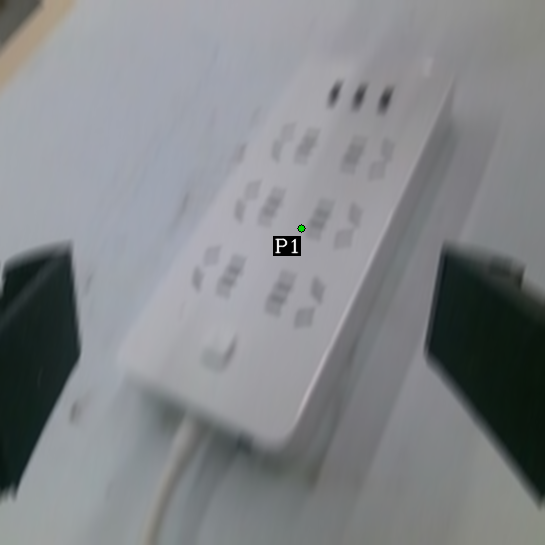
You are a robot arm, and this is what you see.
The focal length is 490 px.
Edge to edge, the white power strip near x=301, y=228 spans 0.091 m.
